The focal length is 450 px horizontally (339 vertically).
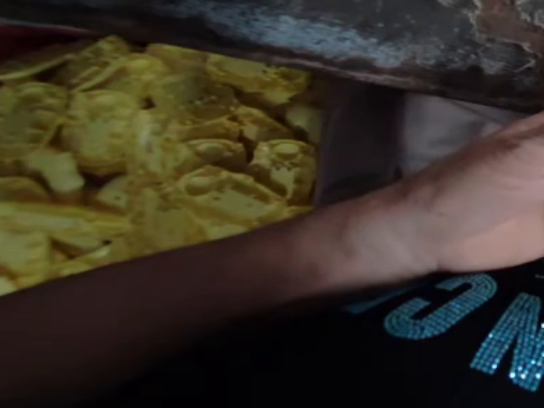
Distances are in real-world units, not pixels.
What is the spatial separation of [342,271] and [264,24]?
0.496 feet

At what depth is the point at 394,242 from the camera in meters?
0.181

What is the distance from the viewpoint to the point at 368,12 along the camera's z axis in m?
0.224

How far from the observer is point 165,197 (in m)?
0.782

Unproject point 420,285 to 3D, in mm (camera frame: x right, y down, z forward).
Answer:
(42, 42, 185)

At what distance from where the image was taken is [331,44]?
235 millimetres

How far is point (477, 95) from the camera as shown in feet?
0.689

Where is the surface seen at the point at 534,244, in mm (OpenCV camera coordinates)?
(81, 29, 174)

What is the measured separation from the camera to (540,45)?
189mm

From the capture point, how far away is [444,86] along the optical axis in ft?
0.707

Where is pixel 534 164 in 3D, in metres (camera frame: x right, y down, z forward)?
(0.064, -0.010, 0.135)

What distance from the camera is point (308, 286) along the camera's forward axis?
0.671 ft

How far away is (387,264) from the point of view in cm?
18.9
